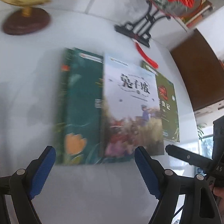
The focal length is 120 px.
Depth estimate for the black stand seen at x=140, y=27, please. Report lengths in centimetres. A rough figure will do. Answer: about 34 centimetres
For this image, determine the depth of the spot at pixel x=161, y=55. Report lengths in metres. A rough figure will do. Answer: about 0.47 metres
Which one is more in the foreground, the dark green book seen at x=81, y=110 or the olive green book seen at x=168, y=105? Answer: the dark green book
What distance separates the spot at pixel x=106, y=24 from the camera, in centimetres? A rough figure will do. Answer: about 33 centimetres
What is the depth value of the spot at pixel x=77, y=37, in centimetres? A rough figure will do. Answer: about 24 centimetres
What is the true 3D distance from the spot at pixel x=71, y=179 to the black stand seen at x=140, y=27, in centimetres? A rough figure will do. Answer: about 47 centimetres
